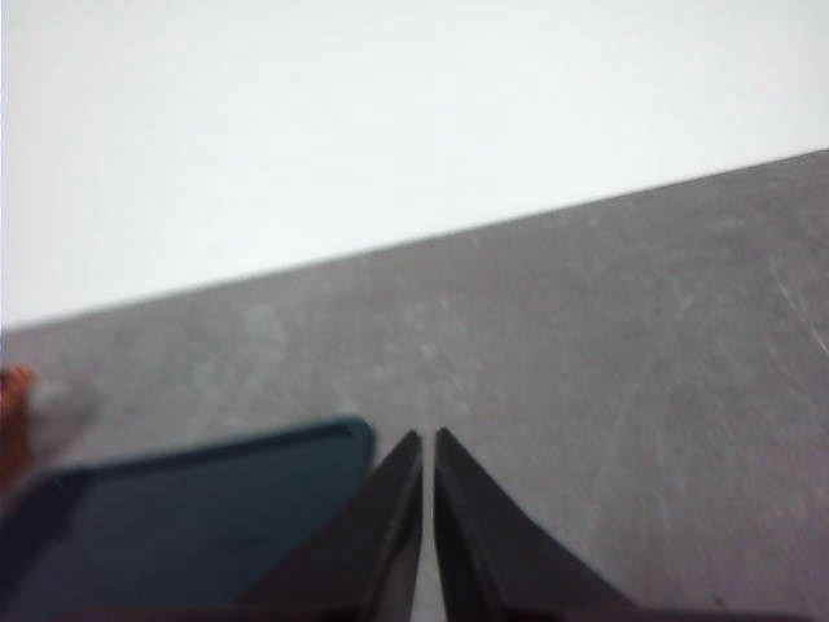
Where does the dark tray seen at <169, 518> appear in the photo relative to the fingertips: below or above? below
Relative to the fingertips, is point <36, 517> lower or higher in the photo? lower
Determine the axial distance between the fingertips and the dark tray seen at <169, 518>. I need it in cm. 19.8 centimeters
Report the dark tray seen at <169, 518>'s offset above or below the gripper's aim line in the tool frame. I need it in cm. down: 18.9 centimeters
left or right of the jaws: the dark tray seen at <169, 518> left
